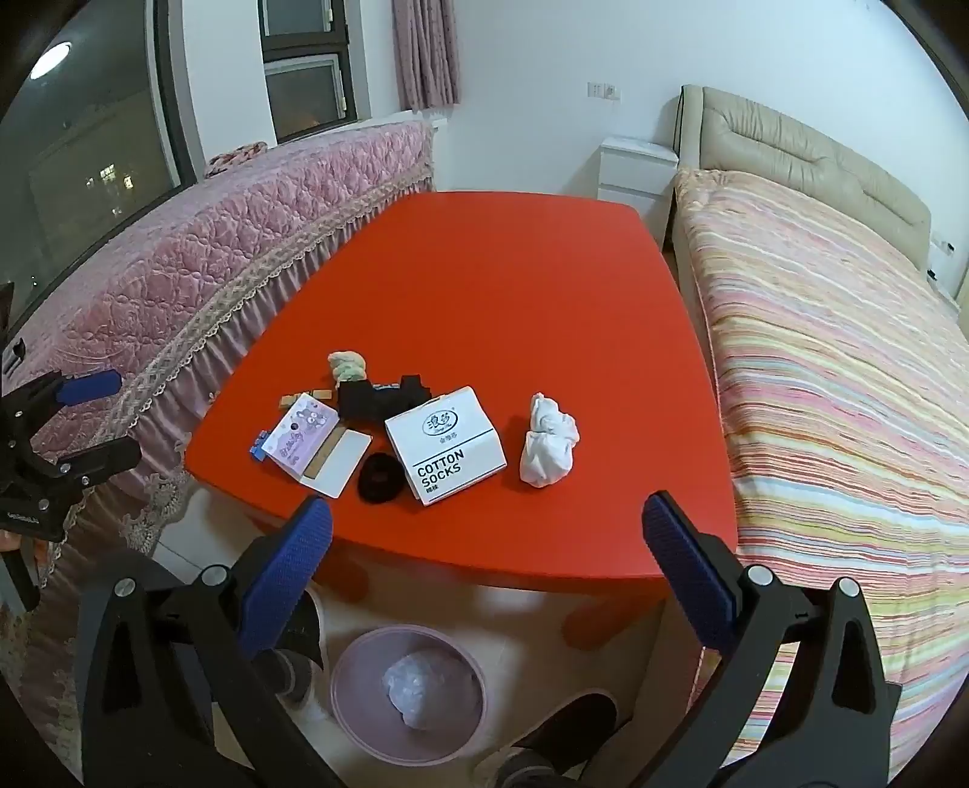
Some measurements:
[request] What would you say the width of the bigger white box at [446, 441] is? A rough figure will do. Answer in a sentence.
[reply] The physical width of the bigger white box at [446, 441] comes out to 7 cm.
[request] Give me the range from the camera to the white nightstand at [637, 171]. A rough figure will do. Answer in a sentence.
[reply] The distance between the lens and the white nightstand at [637, 171] is 132 cm.
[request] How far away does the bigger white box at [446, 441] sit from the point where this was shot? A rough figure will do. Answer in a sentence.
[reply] The bigger white box at [446, 441] is at a depth of 25 cm.
